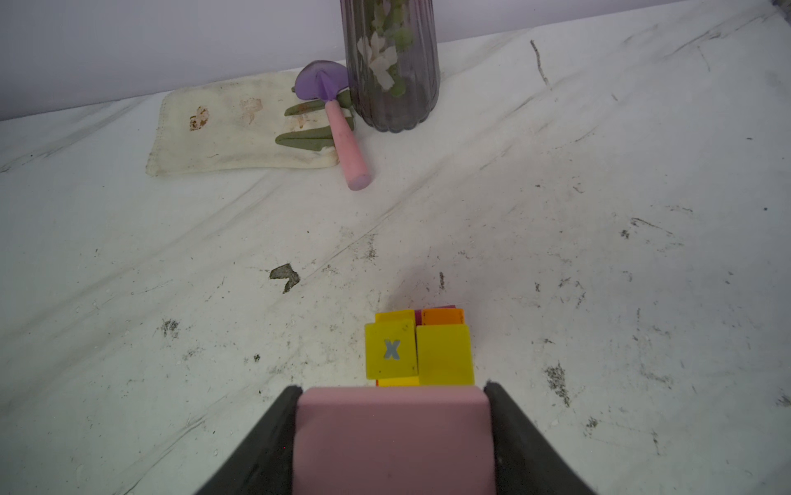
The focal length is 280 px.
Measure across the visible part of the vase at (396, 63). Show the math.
True span ≈ 8.9 cm
Opposite edges: (347, 68), (437, 59)
Span in the image = √((437 - 347)² + (68 - 59)²) = 90 px
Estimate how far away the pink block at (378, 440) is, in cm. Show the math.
True span ≈ 5.8 cm
Opposite edges: (294, 440), (492, 440)
Span in the image = 492 - 294 = 198 px
Depth = focal length × true span / span in the image = 280 × 5.8 / 198 = 8.2 cm
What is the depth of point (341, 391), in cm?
9.0
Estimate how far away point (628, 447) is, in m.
0.203
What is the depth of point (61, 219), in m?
0.336
